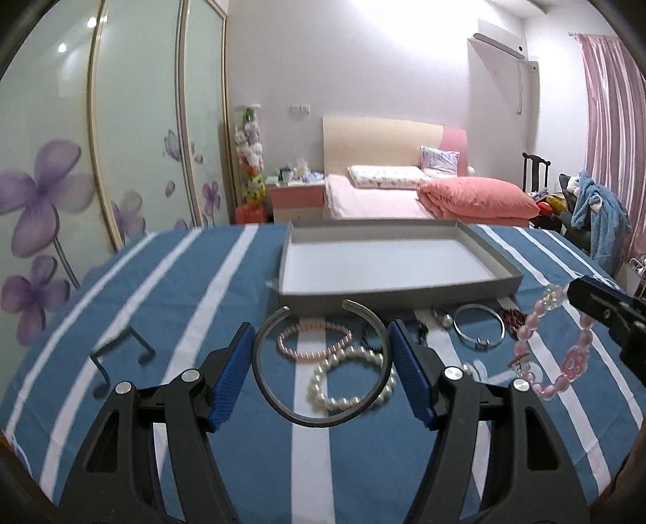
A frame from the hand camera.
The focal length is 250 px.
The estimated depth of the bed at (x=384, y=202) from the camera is one hundred fifty-six centimetres.
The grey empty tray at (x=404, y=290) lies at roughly twenty-five centimetres from the camera.
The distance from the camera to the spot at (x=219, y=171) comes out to one hundred eighty-nine centimetres.
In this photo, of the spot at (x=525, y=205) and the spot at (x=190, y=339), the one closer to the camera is the spot at (x=190, y=339).
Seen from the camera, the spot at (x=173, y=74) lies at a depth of ninety-six centimetres.
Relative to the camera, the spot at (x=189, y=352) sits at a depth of twenty-two centimetres.
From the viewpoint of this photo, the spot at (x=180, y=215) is one hundred thirty-one centimetres away.
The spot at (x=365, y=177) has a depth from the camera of one hundred eighty-two centimetres.
